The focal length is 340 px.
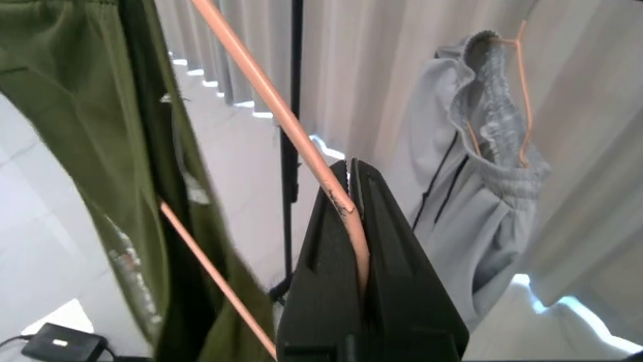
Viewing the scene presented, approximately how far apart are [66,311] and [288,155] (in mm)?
989

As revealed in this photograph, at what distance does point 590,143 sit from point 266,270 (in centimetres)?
115.4

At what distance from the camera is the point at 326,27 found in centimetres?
143.7

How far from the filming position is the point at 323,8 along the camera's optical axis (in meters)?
1.393

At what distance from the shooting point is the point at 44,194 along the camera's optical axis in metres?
1.474

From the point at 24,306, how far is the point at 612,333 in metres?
2.120

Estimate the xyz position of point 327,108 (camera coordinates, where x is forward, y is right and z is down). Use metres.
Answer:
(1.694, 0.030, -0.371)

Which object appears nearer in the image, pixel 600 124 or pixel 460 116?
pixel 460 116

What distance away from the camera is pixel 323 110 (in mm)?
1719

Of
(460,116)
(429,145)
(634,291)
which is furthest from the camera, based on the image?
(634,291)

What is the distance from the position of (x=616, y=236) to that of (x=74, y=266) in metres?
1.860

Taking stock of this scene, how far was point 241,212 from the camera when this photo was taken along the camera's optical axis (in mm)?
1516

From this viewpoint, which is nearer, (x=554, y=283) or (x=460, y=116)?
(x=460, y=116)

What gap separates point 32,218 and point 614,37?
2073 mm

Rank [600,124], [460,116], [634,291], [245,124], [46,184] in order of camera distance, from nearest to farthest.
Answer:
[460,116]
[600,124]
[634,291]
[46,184]
[245,124]

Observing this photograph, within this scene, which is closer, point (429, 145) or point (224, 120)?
point (429, 145)

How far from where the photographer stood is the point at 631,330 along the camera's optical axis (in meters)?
1.188

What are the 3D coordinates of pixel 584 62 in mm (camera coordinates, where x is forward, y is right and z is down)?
(866, 695, -312)

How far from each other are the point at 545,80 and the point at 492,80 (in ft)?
2.290

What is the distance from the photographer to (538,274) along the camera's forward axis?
1291 mm

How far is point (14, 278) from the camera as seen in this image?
3.895 ft

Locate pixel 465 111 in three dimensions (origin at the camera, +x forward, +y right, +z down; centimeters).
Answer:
(46.2, 20.1, -9.7)

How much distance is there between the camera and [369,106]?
1467 mm
